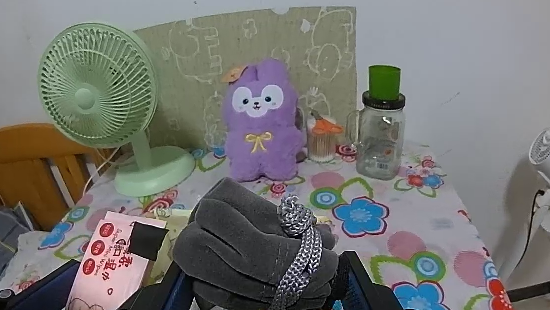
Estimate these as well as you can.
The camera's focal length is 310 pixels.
Looking through the camera, the green desk fan seen at (96, 77) is about 373 mm away.
The vector from the green desk fan seen at (96, 77) to the purple plush toy seen at (264, 143) has a length of 287 mm.
The range from the camera to the green lid seen at (383, 77) is 419 mm.
Measured across, the purple plush toy seen at (264, 143) comes to 121 mm.
The image puts the purple plush toy seen at (264, 143) at a depth of 504 mm.
